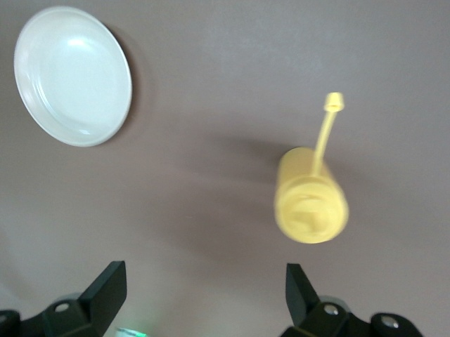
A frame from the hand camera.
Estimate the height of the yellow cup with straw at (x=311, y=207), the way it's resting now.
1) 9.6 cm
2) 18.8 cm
2
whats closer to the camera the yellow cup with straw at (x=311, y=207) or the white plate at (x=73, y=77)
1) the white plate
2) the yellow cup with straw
2
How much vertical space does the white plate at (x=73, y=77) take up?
1.9 cm
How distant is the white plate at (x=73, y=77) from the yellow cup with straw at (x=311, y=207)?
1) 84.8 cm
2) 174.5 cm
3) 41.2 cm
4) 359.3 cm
3
